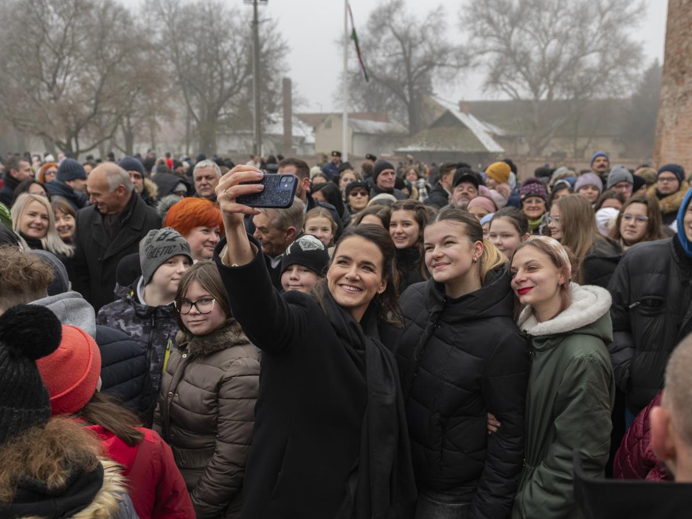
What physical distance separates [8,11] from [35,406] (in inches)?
1398

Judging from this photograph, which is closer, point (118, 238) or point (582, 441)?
point (582, 441)

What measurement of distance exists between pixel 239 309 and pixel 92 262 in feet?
12.9

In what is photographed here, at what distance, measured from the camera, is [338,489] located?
2.27 metres

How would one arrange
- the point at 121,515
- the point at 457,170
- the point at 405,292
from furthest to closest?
the point at 457,170 > the point at 405,292 > the point at 121,515

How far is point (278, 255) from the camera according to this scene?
4.51 metres

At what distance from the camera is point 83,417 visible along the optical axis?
200cm

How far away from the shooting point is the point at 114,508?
1.52 m

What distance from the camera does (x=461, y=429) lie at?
8.57 ft

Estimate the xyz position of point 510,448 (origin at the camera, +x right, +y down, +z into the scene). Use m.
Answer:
(0.72, 0.83, 2.58)

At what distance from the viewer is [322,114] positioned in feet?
253

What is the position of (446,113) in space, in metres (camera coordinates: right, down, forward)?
(8.69, -12.60, 50.57)

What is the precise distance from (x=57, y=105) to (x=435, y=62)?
109 feet

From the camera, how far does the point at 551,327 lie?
2.59m

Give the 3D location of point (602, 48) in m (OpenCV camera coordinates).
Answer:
(21.10, -17.38, 48.37)

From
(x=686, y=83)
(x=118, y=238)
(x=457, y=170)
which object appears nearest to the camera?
(x=118, y=238)

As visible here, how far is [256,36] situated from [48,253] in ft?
62.6

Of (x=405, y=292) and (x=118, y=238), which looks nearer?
(x=405, y=292)

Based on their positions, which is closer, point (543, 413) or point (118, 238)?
point (543, 413)

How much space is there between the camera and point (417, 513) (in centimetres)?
272

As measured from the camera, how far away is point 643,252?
384 cm

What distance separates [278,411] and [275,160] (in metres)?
15.9

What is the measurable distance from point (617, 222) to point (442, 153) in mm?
42405
